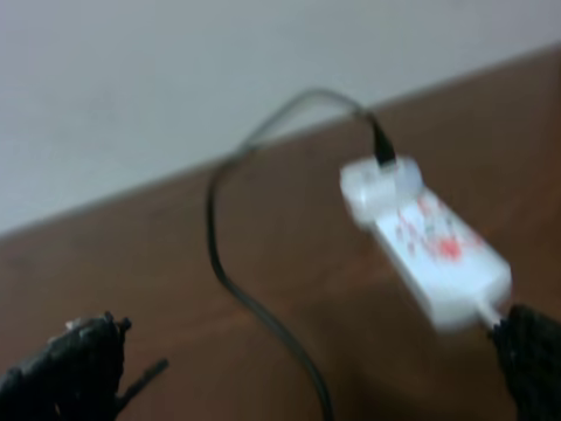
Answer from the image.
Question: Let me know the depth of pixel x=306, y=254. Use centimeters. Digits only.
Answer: 35.7

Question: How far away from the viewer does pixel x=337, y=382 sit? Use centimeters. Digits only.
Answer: 24.5

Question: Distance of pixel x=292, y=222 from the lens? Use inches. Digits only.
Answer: 15.9

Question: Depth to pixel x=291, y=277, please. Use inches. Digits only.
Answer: 13.3

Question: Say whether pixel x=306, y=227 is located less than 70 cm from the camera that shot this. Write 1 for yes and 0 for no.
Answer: 1

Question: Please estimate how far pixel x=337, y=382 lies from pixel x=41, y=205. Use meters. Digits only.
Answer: 0.549

